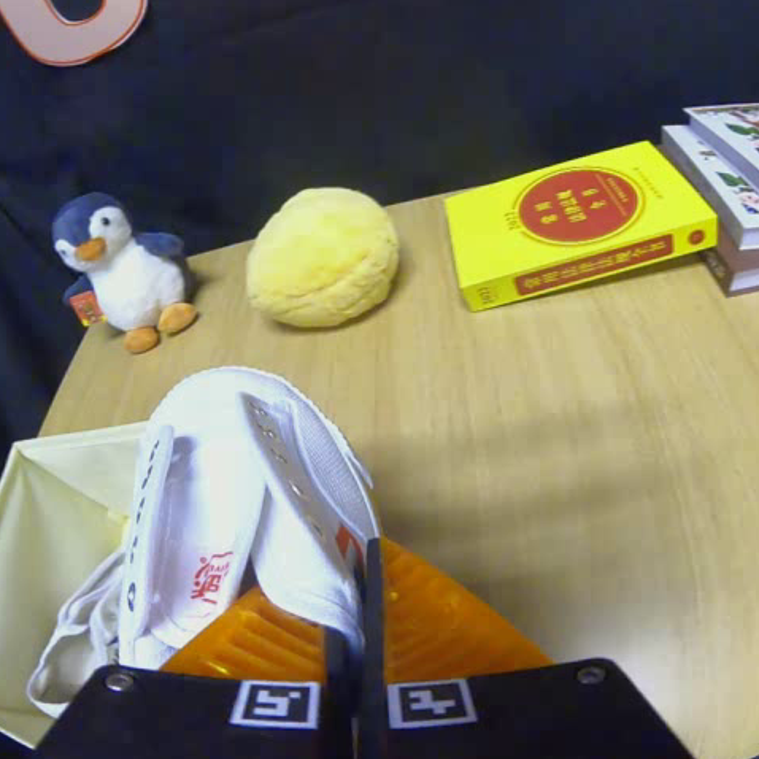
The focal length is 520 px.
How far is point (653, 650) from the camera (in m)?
0.239
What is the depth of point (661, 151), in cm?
54.7
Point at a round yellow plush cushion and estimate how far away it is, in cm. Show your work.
Position in the image: (326, 250)
Edges: (250, 257), (397, 257)
Size in pixels = 397 - 250 = 147 px
Real size ≈ 14.6 cm
Distance from the camera = focal length · real size / size in pixels = 520 · 14.6 / 147 = 51.6 cm
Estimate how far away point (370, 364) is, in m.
0.498
